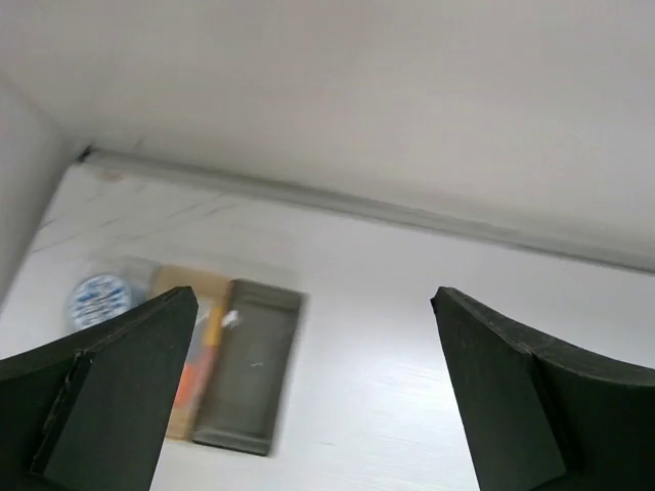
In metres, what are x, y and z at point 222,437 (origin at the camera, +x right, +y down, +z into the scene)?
(-0.112, 0.193, 0.412)

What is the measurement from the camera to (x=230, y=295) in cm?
45.7

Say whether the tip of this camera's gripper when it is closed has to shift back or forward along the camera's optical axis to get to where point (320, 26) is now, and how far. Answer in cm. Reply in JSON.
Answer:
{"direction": "forward", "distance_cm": 14.3}

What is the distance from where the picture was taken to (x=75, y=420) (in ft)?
0.261

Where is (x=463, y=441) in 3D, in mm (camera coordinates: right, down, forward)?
(150, 214, 448)

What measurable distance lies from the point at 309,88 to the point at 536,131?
205 millimetres

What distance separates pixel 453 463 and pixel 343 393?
0.470 feet

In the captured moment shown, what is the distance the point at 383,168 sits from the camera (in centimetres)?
45.6

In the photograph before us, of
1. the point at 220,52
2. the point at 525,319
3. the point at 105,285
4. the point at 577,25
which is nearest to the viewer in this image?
the point at 577,25

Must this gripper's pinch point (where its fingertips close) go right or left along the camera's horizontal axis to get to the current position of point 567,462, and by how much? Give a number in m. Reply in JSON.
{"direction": "right", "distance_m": 0.048}

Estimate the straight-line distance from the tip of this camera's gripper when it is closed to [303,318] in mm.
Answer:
339

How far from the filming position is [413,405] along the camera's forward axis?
1.500ft

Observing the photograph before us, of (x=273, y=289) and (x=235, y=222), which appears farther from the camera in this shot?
(x=235, y=222)

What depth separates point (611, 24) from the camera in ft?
0.815

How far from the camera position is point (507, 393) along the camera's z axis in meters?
0.092

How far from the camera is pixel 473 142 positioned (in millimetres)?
382

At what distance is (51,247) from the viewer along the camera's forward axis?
1.601 ft

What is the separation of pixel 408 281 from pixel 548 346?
1.386ft

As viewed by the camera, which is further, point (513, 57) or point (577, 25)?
point (513, 57)

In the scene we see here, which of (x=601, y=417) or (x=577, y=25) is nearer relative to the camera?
(x=601, y=417)

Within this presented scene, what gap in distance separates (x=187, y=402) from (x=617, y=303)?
0.545 metres

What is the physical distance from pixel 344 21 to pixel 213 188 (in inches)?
12.28

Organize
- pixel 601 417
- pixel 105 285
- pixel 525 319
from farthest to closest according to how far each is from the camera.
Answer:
pixel 525 319
pixel 105 285
pixel 601 417

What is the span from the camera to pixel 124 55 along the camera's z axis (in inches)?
14.36

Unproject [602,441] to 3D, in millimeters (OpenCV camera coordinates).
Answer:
(42, 29, 61)

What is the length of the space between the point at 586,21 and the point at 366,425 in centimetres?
41.0

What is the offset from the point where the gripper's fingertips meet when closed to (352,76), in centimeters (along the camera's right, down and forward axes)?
(2.4, -16.2, 18.3)
